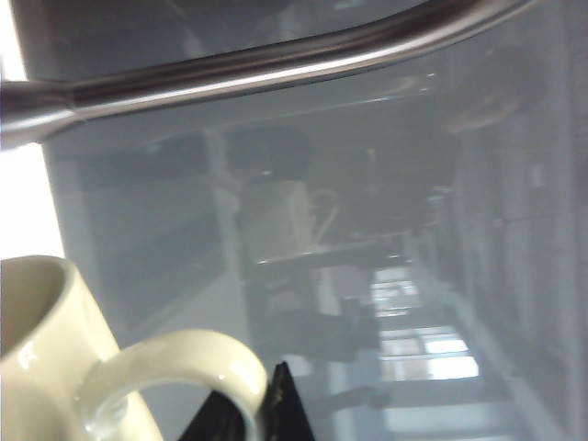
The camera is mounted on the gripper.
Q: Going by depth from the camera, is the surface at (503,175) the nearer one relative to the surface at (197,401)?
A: Yes.
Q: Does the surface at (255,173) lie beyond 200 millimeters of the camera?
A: Yes.
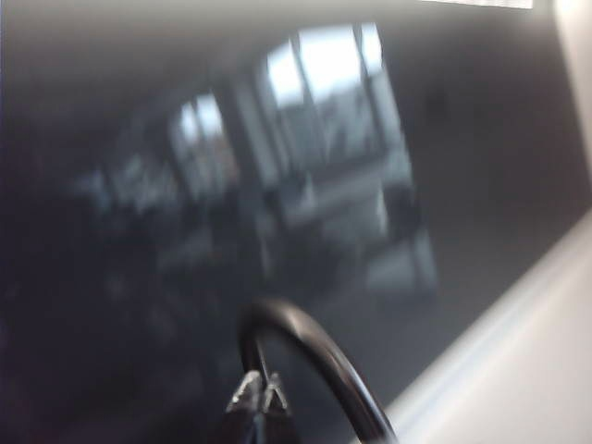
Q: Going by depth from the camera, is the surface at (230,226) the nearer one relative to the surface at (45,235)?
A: No.
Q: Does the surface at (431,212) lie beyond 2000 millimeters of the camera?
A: No.
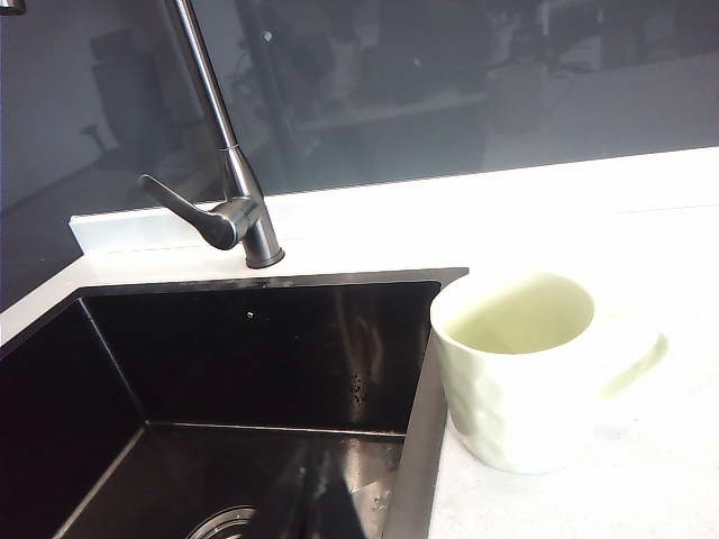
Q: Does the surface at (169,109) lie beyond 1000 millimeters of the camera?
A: No.
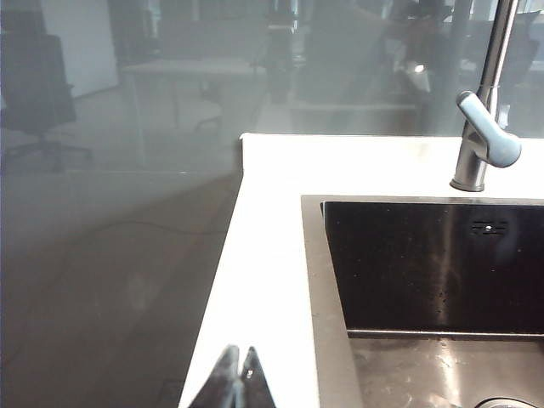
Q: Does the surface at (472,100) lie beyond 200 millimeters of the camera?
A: Yes.
